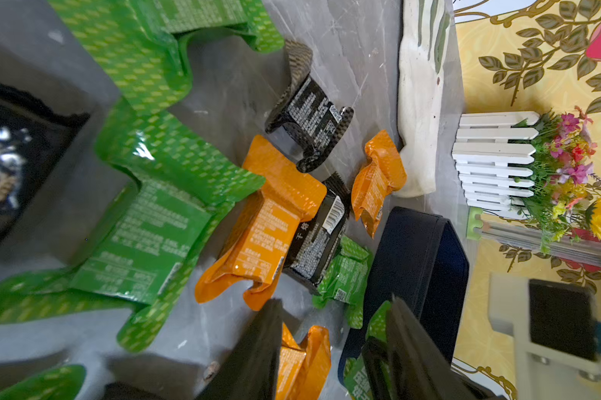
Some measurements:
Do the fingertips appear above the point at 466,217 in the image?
No.
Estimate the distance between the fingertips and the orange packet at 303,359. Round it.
5 in.
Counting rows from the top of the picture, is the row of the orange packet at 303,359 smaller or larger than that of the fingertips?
Larger.
